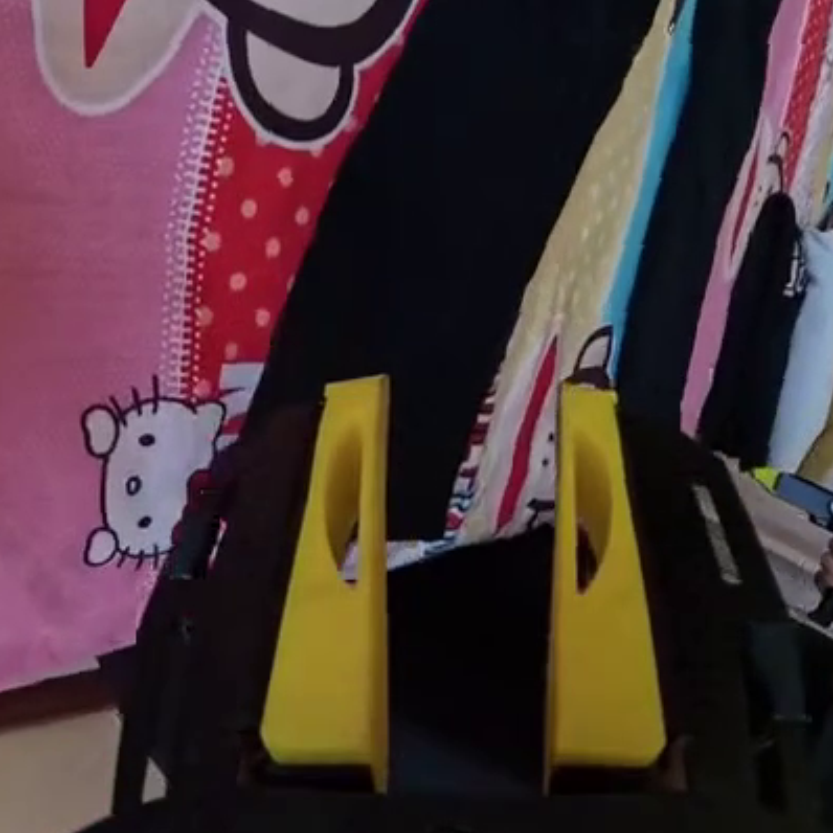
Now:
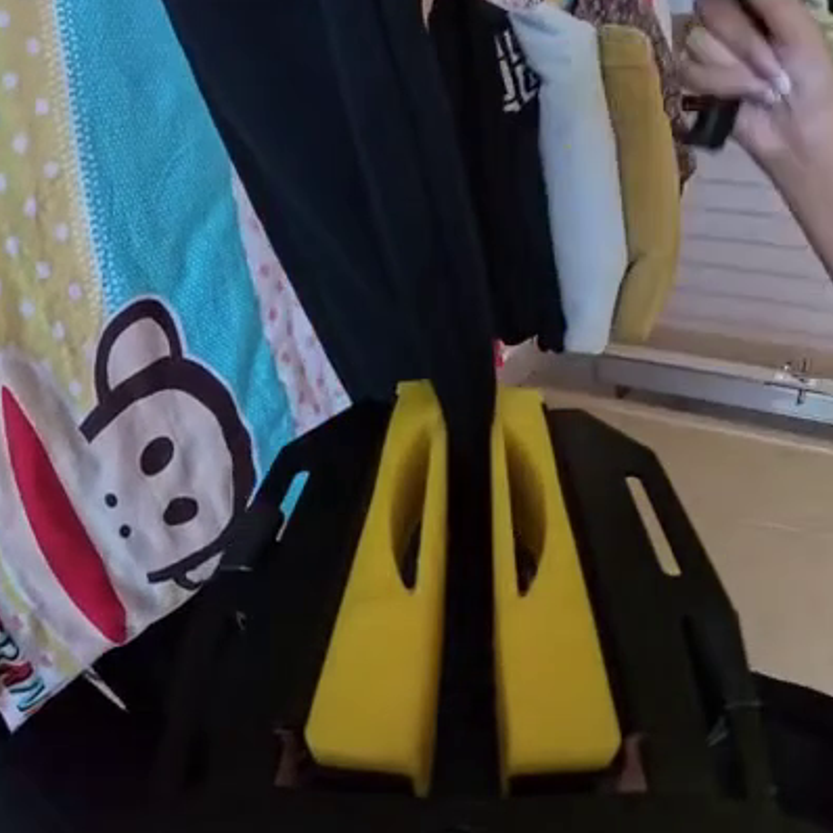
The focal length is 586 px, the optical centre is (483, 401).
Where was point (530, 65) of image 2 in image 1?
[809, 269]
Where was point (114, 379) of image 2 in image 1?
[580, 363]
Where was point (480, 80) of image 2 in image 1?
[777, 270]
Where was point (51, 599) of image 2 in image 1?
[492, 481]
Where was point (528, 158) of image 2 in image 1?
[784, 330]
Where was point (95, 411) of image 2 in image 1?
[566, 377]
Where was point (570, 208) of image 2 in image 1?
[801, 376]
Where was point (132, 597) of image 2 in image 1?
[514, 508]
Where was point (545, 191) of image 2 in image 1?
[787, 358]
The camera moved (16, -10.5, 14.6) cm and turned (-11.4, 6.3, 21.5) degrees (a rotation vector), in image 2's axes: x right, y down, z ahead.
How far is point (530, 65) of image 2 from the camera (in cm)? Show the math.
Match in image 1: (809, 269)
Lens distortion: too large to triangulate
Depth ≈ 41.0 cm
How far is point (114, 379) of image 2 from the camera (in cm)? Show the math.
Match in image 1: (580, 363)
Lens distortion: too large to triangulate
Depth ≈ 23.1 cm
